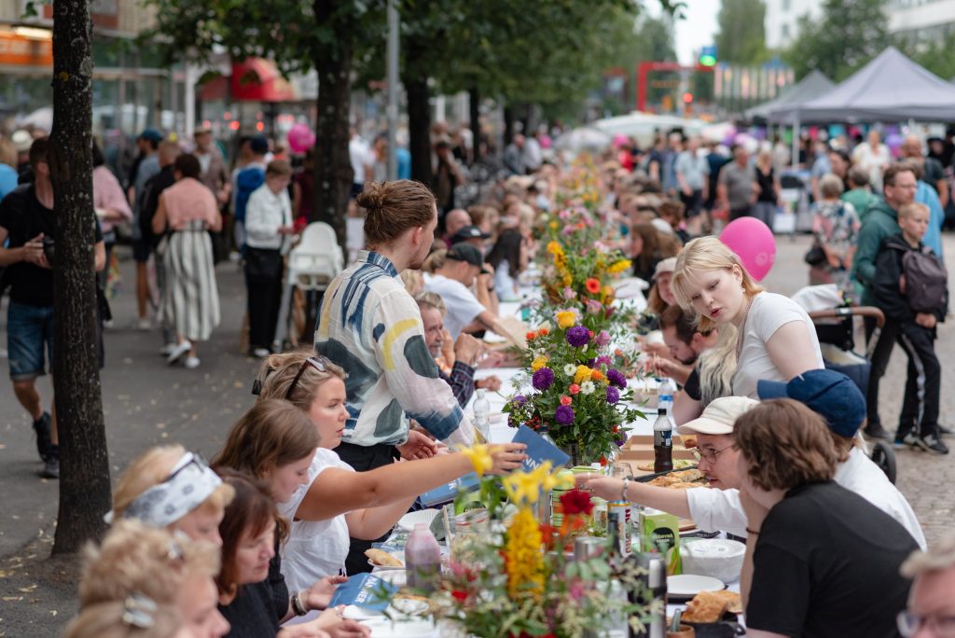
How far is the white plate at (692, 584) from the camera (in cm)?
403.9
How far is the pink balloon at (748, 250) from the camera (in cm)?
670.7
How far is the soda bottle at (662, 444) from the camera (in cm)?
545.7
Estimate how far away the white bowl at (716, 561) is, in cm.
419.1
